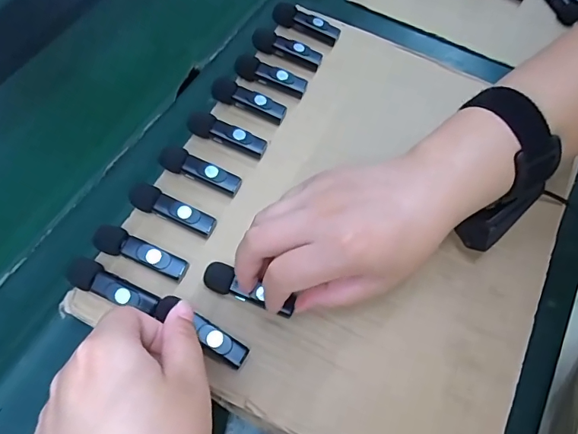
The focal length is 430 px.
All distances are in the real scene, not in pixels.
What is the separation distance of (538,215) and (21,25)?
66.1 cm

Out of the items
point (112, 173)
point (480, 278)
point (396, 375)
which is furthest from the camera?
point (112, 173)

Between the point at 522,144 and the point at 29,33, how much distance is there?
24.89 inches

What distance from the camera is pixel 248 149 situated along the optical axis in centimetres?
34.1

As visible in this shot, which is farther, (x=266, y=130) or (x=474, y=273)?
(x=266, y=130)

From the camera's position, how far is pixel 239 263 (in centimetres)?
25.8

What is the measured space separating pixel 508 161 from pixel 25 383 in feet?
1.167

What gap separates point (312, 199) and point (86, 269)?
15.9 centimetres

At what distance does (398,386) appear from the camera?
0.949ft

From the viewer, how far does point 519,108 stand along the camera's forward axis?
26.0cm

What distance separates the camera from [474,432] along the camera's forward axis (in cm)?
28.0

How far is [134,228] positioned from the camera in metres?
0.318

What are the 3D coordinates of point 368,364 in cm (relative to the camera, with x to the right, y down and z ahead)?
(5.4, 9.9, 29.3)

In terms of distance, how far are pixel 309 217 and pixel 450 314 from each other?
0.140 meters

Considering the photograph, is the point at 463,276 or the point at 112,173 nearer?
the point at 463,276

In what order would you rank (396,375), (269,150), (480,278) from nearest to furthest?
(396,375)
(480,278)
(269,150)

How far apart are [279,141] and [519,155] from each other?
179mm

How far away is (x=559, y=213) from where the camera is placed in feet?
1.157

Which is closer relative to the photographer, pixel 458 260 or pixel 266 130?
pixel 458 260

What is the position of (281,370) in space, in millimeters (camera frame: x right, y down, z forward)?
(-5, 101, 286)

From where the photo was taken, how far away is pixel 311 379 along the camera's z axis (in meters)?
0.285

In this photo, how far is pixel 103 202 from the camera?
1.246 feet

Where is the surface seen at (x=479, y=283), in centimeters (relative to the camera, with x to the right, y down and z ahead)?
(14.1, 4.9, 32.1)
